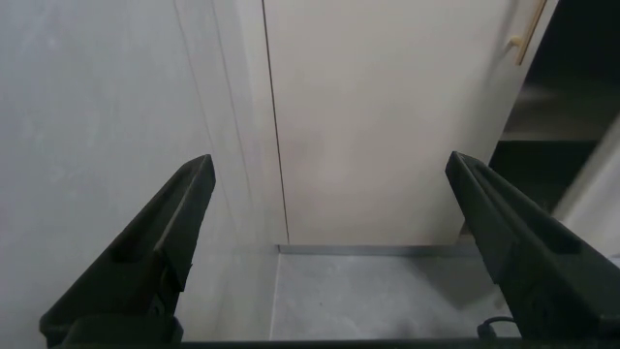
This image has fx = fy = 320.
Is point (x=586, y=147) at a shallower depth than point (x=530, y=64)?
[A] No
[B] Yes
A
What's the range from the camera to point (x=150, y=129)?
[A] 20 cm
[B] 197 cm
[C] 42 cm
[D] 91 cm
A
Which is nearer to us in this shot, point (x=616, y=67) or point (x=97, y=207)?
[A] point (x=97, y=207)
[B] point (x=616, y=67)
A
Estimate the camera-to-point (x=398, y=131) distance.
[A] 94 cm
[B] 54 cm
B
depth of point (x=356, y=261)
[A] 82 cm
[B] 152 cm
A
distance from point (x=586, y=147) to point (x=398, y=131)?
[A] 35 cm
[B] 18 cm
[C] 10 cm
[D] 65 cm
A
